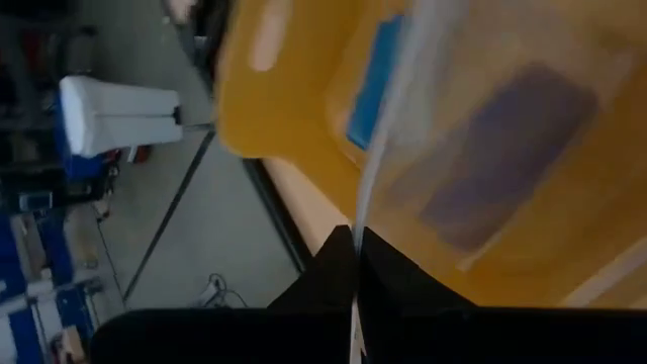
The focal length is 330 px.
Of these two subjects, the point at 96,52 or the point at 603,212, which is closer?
the point at 603,212

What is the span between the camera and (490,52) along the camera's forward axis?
0.749 feet

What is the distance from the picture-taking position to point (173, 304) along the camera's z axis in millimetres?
2901

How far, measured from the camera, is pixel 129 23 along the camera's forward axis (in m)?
2.514

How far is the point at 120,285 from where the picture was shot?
3850 millimetres

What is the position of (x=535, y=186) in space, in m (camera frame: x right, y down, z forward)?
(0.149, 0.001, 0.231)

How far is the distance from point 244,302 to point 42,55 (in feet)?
10.667

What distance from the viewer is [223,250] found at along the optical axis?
214.8cm

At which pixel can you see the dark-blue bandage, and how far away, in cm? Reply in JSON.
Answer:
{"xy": [505, 152], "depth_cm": 23.7}

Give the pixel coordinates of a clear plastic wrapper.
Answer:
(485, 121)

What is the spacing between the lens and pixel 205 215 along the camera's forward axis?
2.242 meters

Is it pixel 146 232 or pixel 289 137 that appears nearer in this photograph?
pixel 289 137

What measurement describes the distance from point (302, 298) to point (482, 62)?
235 mm

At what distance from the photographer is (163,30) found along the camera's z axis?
2.190 metres

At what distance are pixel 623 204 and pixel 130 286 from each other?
4335 mm

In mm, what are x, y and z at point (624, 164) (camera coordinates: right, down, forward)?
(181, -13, 196)

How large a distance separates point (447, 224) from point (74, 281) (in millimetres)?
5056

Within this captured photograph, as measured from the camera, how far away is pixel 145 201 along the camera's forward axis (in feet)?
9.663

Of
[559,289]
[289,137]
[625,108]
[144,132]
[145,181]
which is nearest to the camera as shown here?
[625,108]
